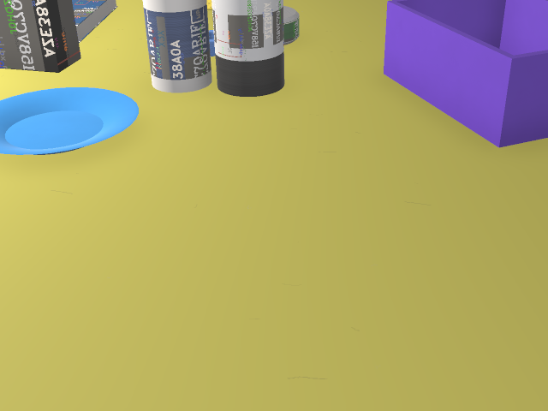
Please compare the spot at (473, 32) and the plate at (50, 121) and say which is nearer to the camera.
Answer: The plate at (50, 121)
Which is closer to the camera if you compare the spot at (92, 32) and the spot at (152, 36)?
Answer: The spot at (152, 36)
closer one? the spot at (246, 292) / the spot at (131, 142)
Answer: The spot at (246, 292)
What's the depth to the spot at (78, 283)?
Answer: Approximately 49.0 centimeters
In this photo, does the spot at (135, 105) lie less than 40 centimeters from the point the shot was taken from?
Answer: No
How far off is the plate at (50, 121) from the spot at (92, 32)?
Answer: Approximately 32.7 centimeters
